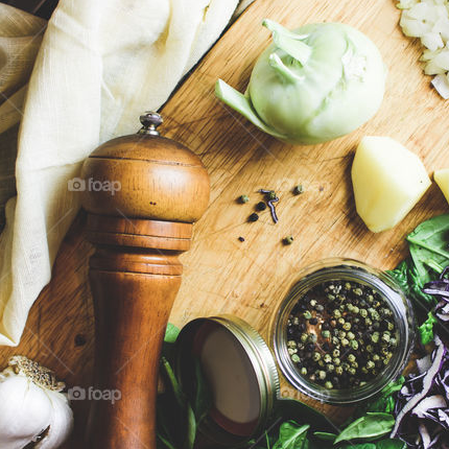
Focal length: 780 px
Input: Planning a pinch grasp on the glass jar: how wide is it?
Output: about 73 millimeters
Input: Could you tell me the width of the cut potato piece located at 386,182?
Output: about 41 millimeters
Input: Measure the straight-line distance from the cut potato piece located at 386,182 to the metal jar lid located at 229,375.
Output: about 129 millimeters
